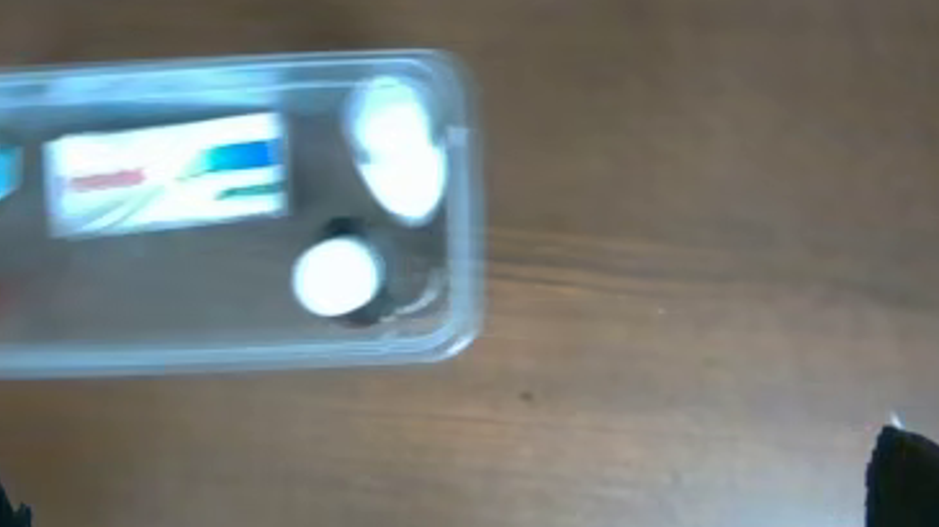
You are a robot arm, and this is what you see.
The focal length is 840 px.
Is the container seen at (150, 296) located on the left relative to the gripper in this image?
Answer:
yes
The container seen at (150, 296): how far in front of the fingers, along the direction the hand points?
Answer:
about 32.1 cm
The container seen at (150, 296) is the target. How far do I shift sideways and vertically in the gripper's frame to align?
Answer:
14.3 cm left; 17.9 cm down
